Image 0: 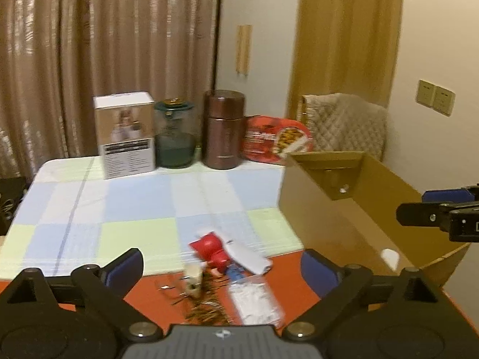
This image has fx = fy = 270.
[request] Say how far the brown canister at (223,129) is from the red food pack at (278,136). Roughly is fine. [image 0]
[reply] 0.17 meters.
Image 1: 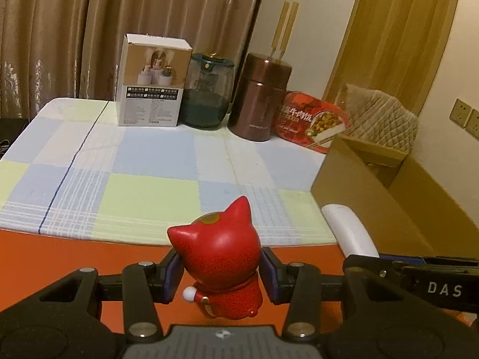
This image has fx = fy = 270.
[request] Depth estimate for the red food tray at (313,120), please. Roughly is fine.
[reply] 0.65 meters.
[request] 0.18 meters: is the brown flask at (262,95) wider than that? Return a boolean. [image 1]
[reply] False
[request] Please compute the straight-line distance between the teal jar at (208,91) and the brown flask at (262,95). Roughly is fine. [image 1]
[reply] 0.12 meters.
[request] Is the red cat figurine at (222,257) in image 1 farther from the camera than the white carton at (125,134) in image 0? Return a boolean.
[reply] False
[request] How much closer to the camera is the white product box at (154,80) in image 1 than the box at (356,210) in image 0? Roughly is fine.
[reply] 0.08 meters.
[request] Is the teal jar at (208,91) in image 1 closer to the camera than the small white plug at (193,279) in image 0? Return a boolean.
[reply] False
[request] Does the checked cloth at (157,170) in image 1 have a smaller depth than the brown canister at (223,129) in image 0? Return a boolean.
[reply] True
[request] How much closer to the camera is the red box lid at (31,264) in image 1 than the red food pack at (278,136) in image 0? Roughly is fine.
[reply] 0.49 meters.
